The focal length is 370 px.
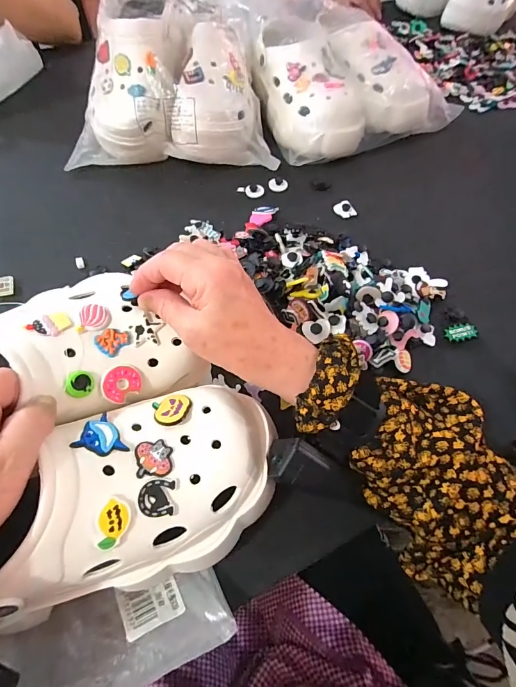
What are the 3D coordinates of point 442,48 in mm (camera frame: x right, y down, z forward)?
(395, -633, 786)

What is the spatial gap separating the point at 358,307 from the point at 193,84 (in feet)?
1.236

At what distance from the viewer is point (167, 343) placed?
287 millimetres

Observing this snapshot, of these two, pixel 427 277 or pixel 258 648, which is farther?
pixel 258 648

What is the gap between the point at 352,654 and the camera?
0.424m

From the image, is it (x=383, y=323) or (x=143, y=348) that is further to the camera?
(x=383, y=323)

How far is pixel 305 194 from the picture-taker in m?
0.523

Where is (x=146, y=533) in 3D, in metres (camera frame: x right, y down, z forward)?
(-0.069, 0.118, 0.228)

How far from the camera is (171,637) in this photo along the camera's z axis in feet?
0.797

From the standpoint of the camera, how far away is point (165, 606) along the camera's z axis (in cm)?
25.5

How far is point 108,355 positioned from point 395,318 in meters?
0.277

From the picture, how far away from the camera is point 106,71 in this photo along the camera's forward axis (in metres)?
0.496

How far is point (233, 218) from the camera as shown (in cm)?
48.7

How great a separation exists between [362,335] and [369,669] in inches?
14.78

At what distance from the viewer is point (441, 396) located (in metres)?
0.290

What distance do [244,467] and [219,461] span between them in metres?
0.018

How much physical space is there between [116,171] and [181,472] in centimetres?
46.7

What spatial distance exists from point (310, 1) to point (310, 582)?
35.30 inches

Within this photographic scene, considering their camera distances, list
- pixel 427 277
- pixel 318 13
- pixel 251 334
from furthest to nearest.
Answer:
pixel 318 13 → pixel 427 277 → pixel 251 334

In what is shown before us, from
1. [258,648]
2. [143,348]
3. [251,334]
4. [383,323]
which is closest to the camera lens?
[251,334]

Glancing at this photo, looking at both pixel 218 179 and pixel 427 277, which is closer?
pixel 427 277

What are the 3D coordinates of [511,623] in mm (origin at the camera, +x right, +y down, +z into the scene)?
(146, 161, 210)

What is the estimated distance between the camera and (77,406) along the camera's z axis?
0.254 m
